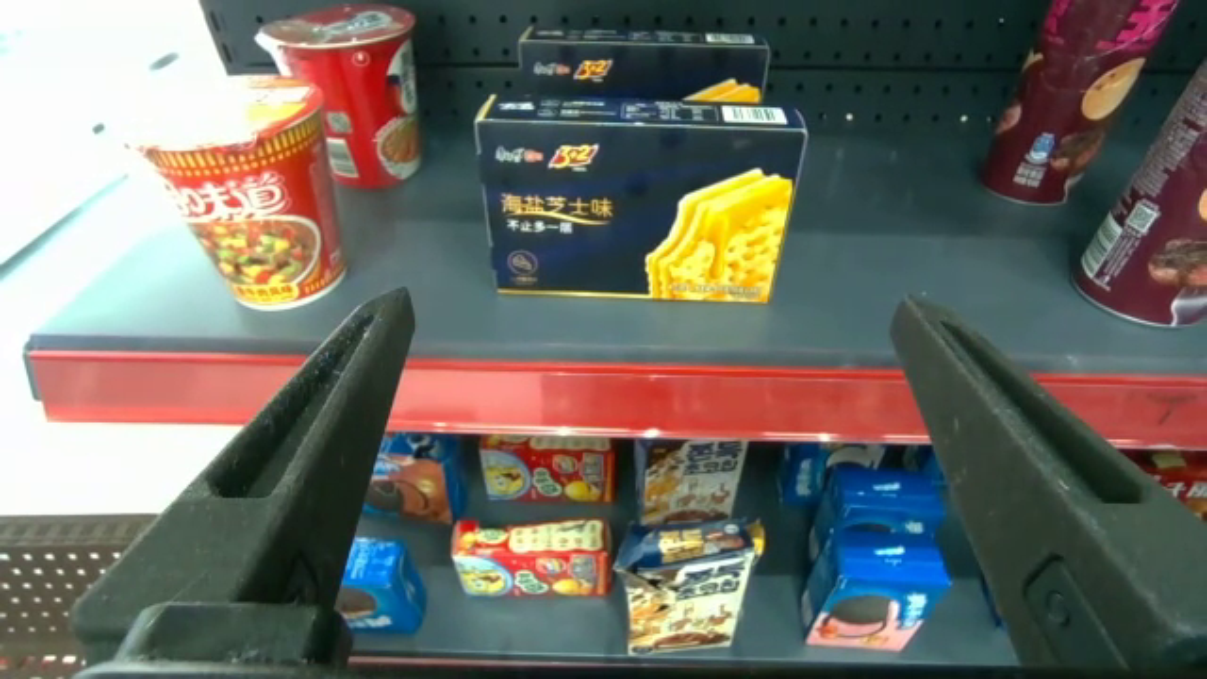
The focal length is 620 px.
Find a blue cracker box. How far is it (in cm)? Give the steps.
Position in the image: (383, 595)
Edges: (379, 630), (384, 539)
Apparent size = sqrt((384 - 379)**2 + (630 - 539)**2) = 91 px
Physical size ~ 8.8 cm
Depth = focal length * physical size / apparent size = 620 * 8.8 / 91 = 60.0 cm
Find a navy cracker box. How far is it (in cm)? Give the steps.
Position in the image: (638, 189)
Edges: (484, 192), (791, 205)
Apparent size = sqrt((791 - 484)**2 + (205 - 192)**2) = 307 px
Physical size ~ 15.2 cm
Depth = focal length * physical size / apparent size = 620 * 15.2 / 307 = 30.7 cm
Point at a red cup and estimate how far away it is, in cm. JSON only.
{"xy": [342, 46], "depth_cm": 37.2}
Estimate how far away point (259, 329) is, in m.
0.325
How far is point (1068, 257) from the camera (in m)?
0.392
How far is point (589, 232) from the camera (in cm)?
31.7
